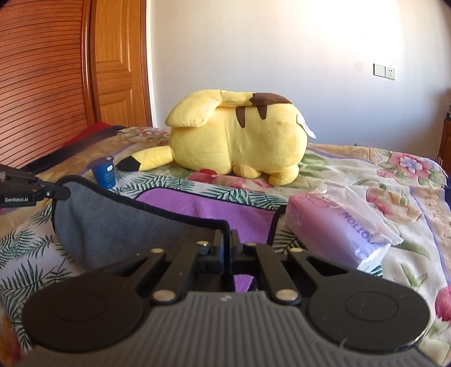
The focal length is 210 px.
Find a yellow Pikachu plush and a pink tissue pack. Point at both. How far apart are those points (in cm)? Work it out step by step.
Yellow Pikachu plush: at (249, 134), depth ≈ 49.5 cm
Pink tissue pack: at (353, 237), depth ≈ 21.2 cm
Offset across the image ≈ 20.8 cm
Depth offset = 49.5 - 21.2 = 28.3 cm
Straight-line distance = √(offset across the image² + depth offset²) = √(20.8² + 28.3²) = 35.1 cm
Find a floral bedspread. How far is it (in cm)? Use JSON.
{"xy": [403, 186], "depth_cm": 44.2}
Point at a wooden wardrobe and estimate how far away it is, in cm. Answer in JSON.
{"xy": [74, 63], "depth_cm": 61.7}
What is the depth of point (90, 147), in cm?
68.0
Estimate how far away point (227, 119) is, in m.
0.520
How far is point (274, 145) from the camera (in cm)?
46.8
